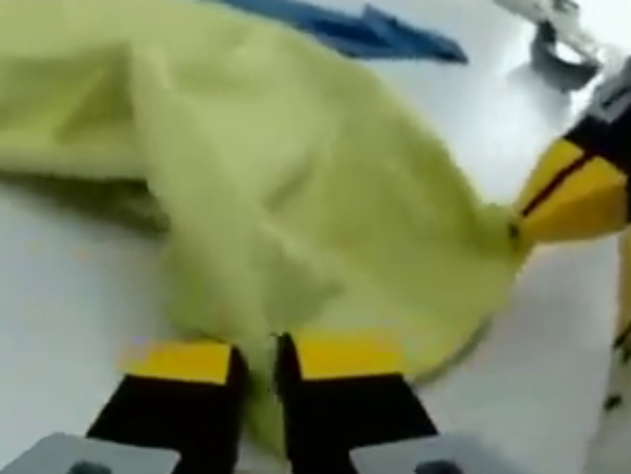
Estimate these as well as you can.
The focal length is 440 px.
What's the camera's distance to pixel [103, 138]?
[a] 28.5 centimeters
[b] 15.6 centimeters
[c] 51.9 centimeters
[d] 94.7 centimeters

b

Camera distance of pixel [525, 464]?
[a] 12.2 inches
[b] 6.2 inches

b

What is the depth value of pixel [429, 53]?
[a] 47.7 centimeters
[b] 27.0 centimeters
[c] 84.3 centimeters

a

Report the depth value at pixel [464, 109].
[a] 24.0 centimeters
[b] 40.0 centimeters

b

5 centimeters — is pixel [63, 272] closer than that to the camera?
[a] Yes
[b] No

b

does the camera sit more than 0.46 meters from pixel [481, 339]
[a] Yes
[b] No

b

